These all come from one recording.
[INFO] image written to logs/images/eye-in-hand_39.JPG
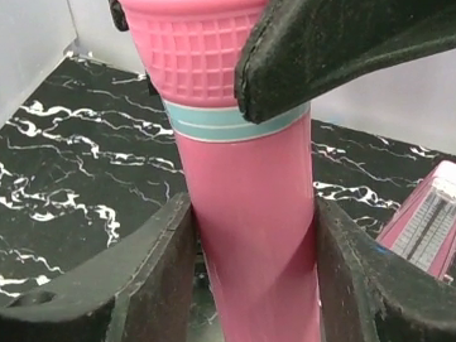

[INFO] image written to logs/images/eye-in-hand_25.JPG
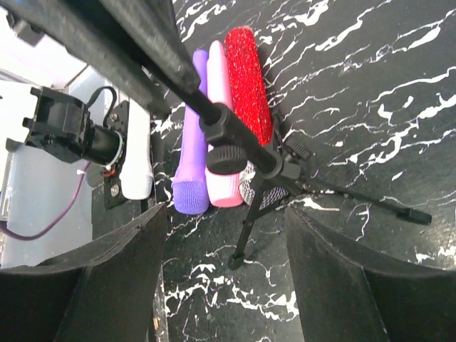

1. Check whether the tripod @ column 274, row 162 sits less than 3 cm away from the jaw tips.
No
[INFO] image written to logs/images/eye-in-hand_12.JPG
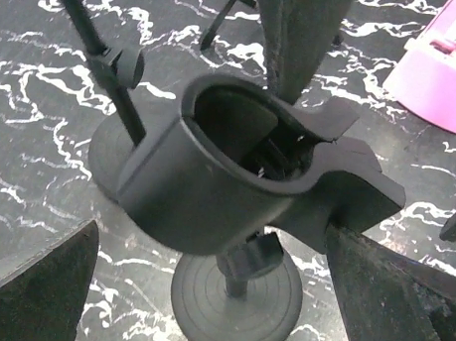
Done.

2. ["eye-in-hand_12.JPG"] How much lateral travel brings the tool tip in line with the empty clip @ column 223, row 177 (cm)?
Approximately 0.4 cm to the right.
